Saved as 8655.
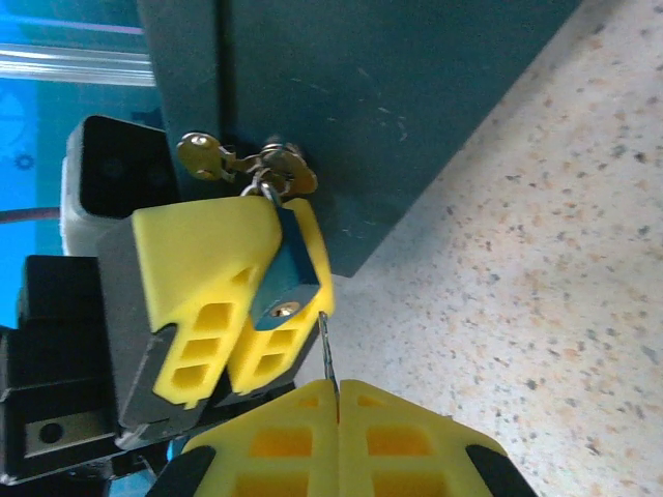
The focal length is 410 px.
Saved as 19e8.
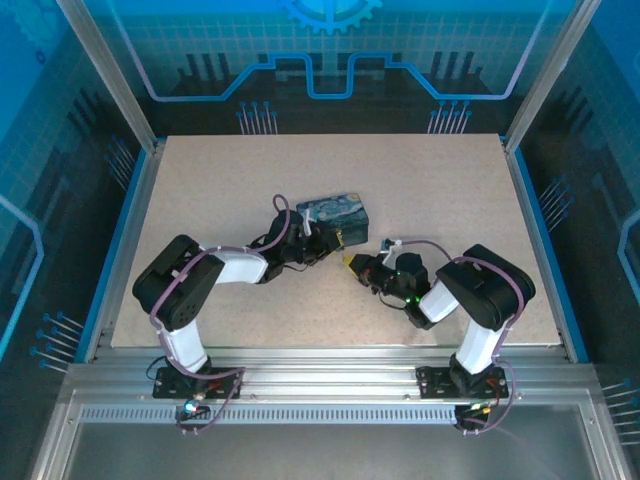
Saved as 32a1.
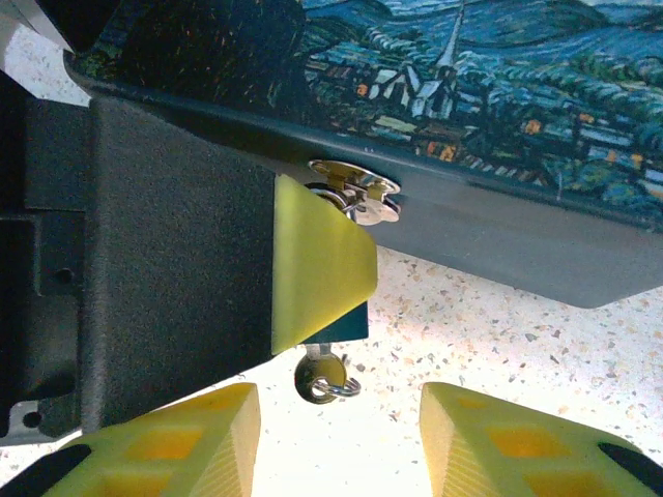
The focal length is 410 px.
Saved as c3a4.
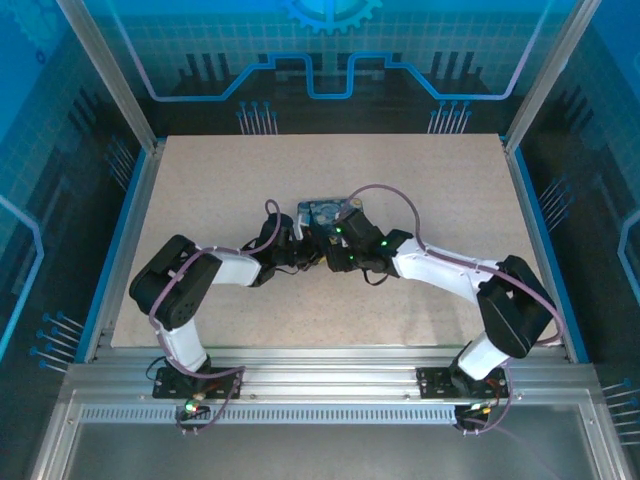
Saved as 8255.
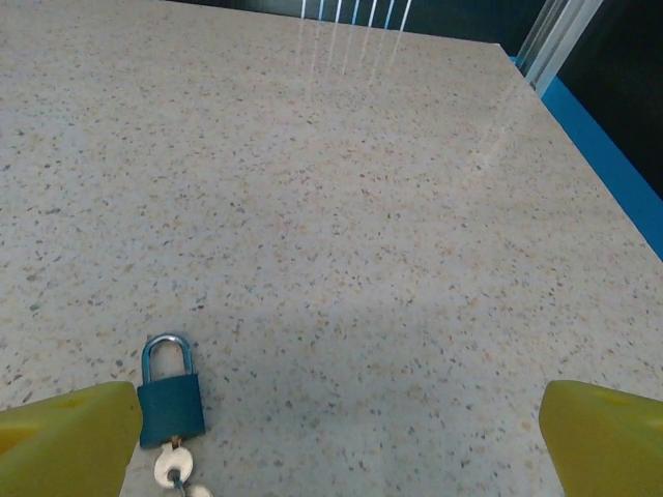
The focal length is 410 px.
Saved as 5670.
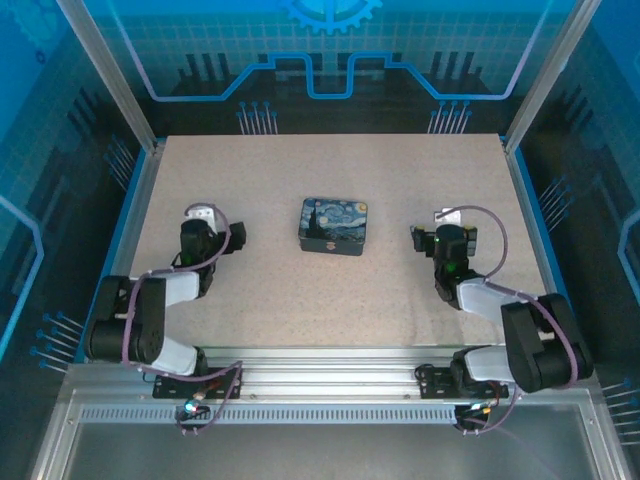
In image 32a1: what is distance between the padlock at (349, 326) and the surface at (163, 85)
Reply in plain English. Roughly 3.2in in a straight line.
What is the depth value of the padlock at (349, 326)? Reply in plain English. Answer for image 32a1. About 4.1in.
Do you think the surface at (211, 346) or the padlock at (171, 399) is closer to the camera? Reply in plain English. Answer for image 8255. The padlock at (171, 399) is in front.
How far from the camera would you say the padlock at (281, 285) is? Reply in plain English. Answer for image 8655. 3.8in.
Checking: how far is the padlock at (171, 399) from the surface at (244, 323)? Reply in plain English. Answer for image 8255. They're about 2.0in apart.
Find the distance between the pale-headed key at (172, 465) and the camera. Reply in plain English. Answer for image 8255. I'd estimate 6.2in.
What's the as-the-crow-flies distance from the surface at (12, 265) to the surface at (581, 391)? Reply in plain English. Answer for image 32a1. Somewhere around 7.2in.
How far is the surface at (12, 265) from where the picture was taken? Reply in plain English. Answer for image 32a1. Estimated at 2.8in.
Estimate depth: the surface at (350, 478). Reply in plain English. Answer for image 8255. The depth is 6.6in.
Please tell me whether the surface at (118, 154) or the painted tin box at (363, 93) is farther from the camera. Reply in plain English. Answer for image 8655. Farther: the surface at (118, 154)
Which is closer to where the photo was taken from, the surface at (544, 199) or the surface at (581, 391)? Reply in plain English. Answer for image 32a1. Should be the surface at (544, 199).
